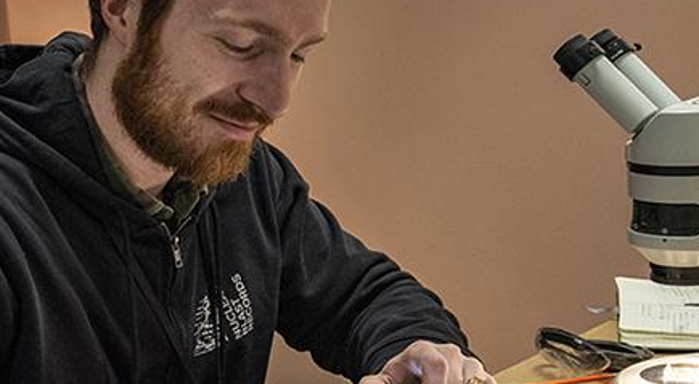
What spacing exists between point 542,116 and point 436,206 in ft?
1.02

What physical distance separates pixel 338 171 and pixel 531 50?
0.52 meters

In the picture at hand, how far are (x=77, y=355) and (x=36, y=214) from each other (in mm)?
152

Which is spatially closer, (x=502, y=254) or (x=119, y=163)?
(x=119, y=163)

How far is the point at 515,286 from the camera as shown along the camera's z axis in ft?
7.95

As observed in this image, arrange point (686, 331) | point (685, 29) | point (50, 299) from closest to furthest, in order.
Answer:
point (50, 299)
point (686, 331)
point (685, 29)

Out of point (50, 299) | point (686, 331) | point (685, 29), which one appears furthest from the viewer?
point (685, 29)

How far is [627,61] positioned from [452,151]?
1.16 meters

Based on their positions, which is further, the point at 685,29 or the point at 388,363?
the point at 685,29

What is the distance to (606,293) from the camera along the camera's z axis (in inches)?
91.2

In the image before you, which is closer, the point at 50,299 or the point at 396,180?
the point at 50,299

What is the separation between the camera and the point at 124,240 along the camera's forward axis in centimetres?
128

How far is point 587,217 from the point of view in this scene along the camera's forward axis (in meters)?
2.31

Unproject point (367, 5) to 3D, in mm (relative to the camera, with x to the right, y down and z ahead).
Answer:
(37, -389, 2445)

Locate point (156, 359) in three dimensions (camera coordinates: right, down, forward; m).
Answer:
(-0.21, 0.19, 1.32)

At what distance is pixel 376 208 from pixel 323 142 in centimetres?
19

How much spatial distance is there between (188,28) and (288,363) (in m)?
1.62

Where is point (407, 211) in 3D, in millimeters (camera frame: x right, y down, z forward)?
(124, 41, 2508)

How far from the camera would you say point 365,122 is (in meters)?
2.51

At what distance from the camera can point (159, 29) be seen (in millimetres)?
1236

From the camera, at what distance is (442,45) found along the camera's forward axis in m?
2.39

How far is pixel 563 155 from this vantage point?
231cm

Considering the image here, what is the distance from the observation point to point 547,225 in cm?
236
